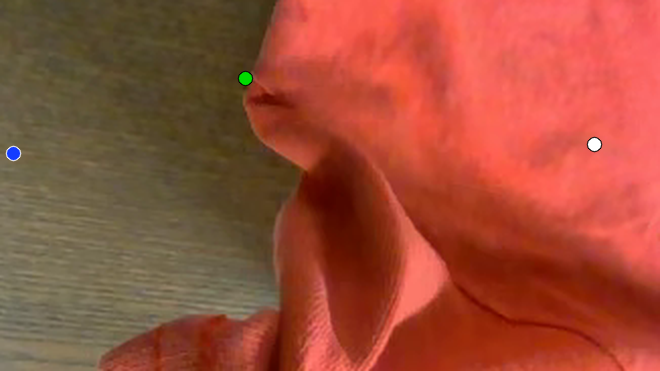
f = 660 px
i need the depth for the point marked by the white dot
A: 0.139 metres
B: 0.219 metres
B

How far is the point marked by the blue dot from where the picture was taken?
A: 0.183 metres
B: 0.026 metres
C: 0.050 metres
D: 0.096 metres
A

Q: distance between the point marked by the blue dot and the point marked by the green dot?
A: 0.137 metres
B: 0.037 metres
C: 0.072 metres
C

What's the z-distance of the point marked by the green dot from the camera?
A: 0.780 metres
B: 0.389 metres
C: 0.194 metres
C

